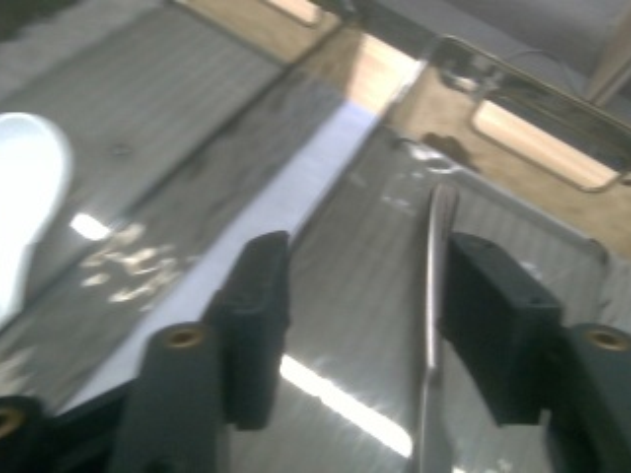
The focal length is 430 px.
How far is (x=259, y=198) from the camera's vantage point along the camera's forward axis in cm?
23.8

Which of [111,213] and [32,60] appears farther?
[32,60]

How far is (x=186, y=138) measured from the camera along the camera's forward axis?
24.9 cm

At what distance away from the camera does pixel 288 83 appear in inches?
7.43

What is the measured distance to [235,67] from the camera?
0.281 m

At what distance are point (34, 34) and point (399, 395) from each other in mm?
272

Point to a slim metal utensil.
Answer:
(434, 286)

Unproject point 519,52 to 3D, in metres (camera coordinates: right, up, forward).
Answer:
(0.713, 0.644, 1.466)

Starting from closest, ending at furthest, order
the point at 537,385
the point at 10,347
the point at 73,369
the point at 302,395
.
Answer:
the point at 537,385, the point at 10,347, the point at 73,369, the point at 302,395

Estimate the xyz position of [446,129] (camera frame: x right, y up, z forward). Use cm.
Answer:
(7.9, 6.5, 25.6)

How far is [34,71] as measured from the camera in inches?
9.90

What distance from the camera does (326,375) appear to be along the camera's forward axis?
0.200 metres

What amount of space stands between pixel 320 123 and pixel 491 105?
9.9 cm

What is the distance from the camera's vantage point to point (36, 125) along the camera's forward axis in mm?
208

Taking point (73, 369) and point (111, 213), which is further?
point (111, 213)

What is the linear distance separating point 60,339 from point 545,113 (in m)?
0.238

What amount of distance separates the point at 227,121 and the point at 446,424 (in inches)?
6.52

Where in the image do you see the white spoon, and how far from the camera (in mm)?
[12, 188], 201 mm

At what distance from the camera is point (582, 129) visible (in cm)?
21.4
